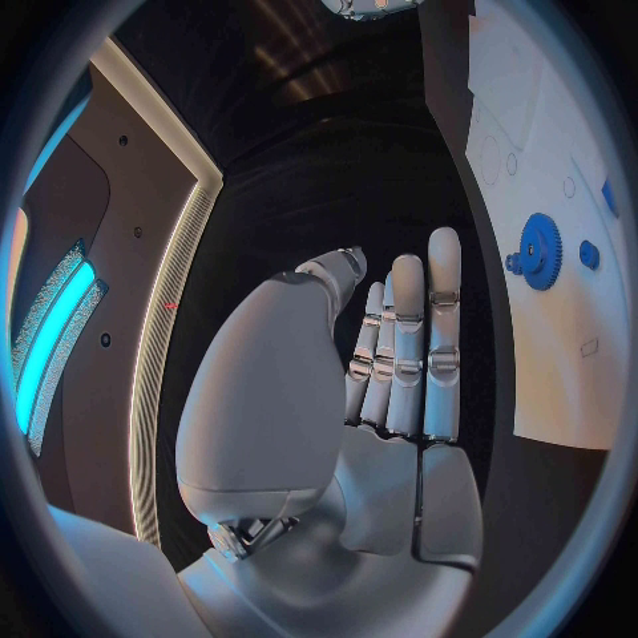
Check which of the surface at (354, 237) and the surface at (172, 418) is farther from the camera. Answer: the surface at (172, 418)
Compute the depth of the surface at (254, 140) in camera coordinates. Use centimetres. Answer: around 120.9 centimetres
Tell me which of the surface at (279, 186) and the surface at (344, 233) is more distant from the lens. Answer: the surface at (279, 186)
